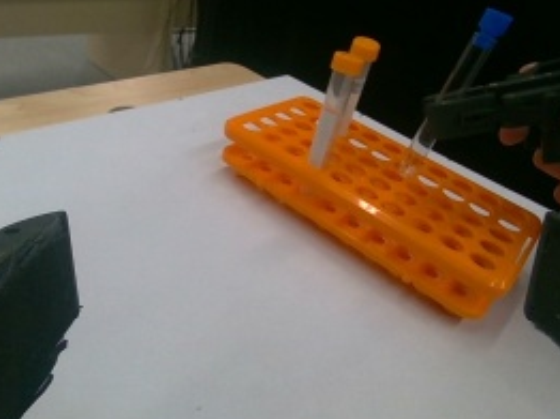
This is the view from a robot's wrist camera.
range the orange rack seen at (398, 214) to the blue cap seen at (492, 24) (mm): 135
depth order the orange rack vs the blue cap - farther: orange rack
the orange rack maximum length (mm): 240
